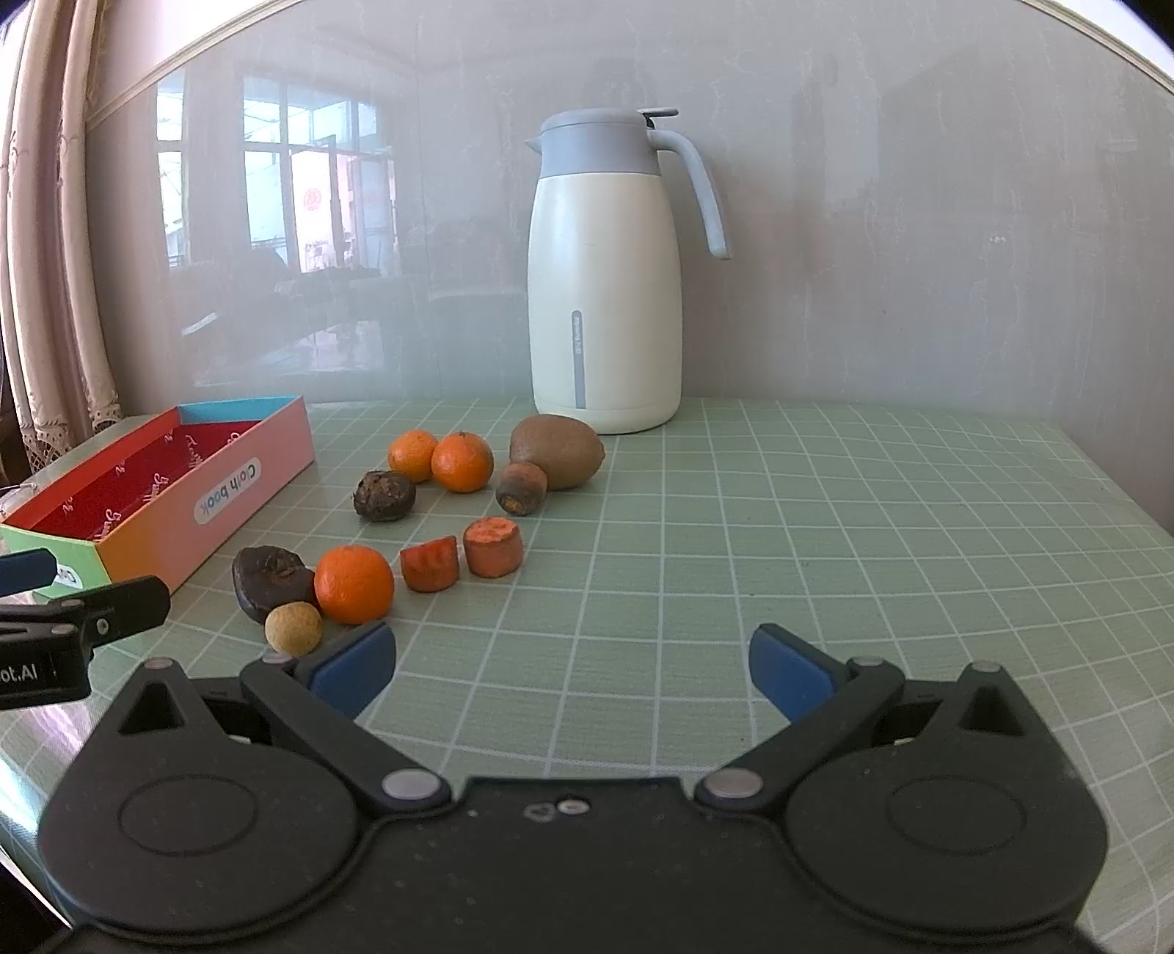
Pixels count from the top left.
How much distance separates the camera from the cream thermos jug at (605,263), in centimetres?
~38.5 cm
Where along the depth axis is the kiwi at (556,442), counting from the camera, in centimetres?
~34.7 cm
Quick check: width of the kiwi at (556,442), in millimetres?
~41 mm
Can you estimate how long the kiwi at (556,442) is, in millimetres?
~59 mm
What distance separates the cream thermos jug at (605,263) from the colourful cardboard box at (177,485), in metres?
~0.335 m
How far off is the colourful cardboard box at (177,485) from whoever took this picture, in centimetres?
~26.9 cm
